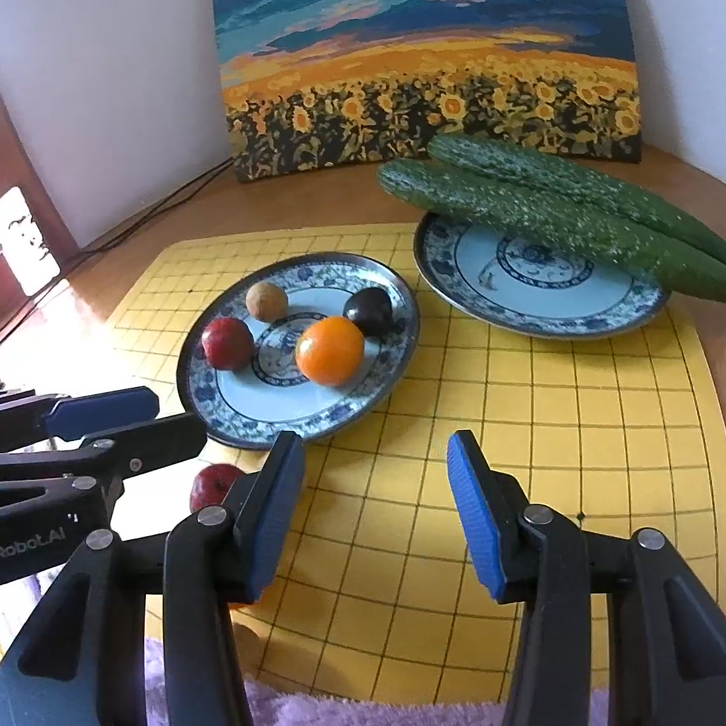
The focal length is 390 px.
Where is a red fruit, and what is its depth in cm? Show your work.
Position in the image: (226, 341)
Endpoints: (227, 317), (227, 370)
Span in pixels = 370 − 317 = 53 px
True span ≈ 2.9 cm
Distance from the camera = focal length × true span / span in pixels = 390 × 2.9 / 53 = 21.3 cm
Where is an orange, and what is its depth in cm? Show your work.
Position in the image: (329, 350)
Endpoints: (308, 379), (351, 322)
Span in pixels = √((351 − 308)² + (379 − 322)²) = 71 px
True span ≈ 3.5 cm
Distance from the camera = focal length × true span / span in pixels = 390 × 3.5 / 71 = 19.2 cm
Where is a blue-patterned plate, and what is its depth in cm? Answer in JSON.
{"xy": [521, 287], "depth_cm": 22.6}
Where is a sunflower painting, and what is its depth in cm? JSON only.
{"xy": [371, 33], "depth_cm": 33.2}
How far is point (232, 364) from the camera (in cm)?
21.0
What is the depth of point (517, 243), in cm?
25.5
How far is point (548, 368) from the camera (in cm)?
19.0
